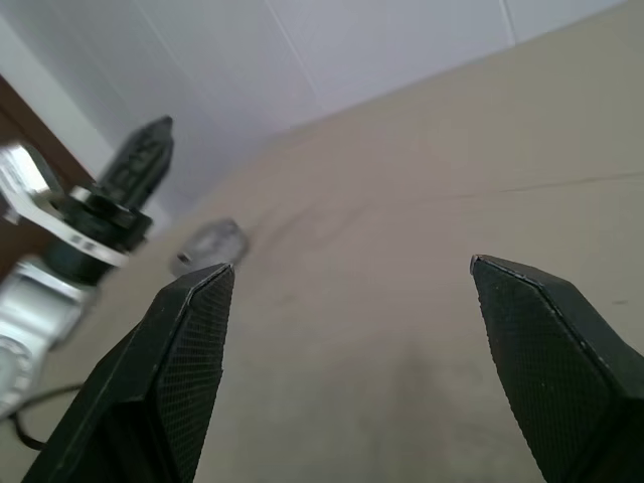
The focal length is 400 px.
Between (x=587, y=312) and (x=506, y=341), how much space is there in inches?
0.78

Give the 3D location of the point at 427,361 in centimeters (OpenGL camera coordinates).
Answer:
(4.9, -5.5, -17.9)

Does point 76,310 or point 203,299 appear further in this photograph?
point 76,310

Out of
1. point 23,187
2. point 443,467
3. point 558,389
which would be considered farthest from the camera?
point 23,187

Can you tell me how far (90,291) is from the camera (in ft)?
0.888

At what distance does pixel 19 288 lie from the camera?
252 millimetres

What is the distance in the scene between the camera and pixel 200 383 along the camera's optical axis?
76mm

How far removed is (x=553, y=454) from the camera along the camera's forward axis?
6.8 cm

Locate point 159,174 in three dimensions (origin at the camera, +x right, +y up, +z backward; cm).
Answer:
(-12.4, 5.1, -30.9)

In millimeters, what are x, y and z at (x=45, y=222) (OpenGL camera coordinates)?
(-172, 11, -248)

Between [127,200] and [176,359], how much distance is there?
254 millimetres

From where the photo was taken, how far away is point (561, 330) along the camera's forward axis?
0.066m

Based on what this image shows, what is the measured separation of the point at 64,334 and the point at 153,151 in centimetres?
14.3

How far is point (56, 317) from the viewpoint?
257 millimetres

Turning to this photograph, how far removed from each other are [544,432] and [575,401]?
12 mm

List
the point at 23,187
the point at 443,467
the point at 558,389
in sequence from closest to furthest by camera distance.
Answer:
the point at 558,389
the point at 443,467
the point at 23,187

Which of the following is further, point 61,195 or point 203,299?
point 61,195

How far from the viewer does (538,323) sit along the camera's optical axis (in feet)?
0.236

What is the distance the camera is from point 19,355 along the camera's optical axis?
25.0 centimetres

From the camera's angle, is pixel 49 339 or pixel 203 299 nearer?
pixel 203 299

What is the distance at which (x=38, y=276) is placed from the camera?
25.5 centimetres

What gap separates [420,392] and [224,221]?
0.307 meters
